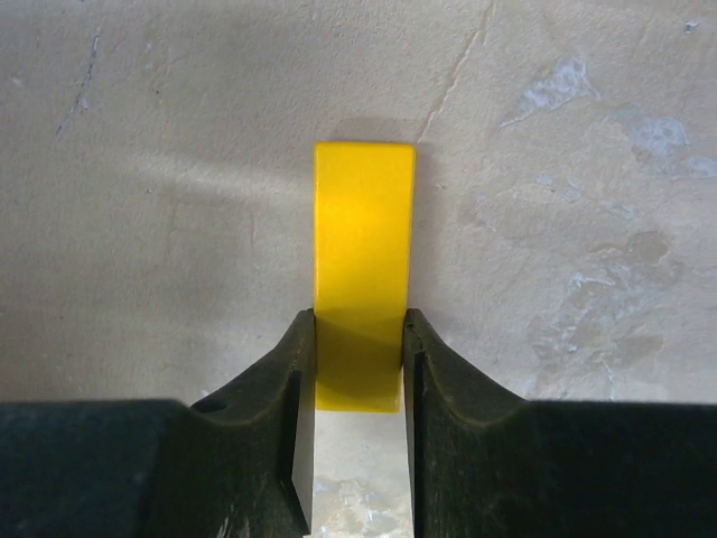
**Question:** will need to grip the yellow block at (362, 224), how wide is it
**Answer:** 2.9 centimetres

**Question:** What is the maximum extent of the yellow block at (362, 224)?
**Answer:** 8.8 centimetres

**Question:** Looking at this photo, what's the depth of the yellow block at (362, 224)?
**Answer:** 13.4 centimetres

